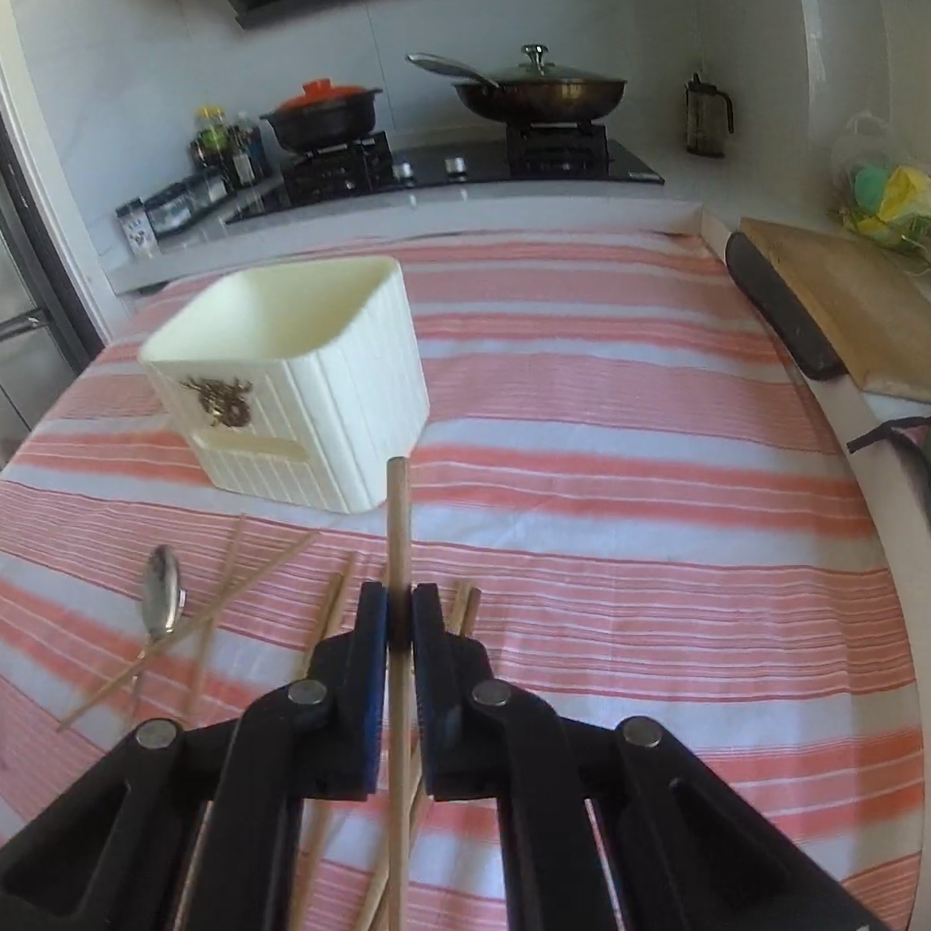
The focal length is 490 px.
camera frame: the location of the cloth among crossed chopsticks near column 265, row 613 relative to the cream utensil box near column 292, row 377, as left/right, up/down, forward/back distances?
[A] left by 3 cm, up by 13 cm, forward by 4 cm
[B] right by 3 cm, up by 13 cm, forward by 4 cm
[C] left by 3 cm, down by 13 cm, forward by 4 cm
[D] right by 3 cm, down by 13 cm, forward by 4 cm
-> C
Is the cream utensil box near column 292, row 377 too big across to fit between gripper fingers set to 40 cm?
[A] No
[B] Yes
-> A
